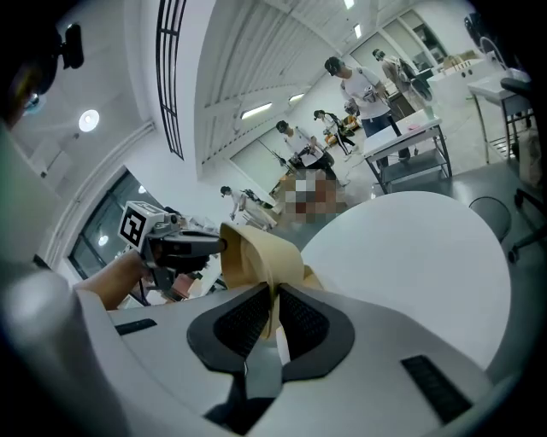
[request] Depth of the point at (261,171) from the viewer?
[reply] 14.2 ft
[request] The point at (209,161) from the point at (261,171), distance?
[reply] 5.7 ft
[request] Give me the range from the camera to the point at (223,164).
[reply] 12.0 ft
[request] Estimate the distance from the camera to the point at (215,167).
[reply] 11.6 ft
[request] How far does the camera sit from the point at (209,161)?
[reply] 11.3 ft
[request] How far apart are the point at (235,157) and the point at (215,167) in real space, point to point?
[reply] 2.7 ft
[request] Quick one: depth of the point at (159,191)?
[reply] 8.9 ft
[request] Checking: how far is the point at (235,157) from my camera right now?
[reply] 13.0 ft
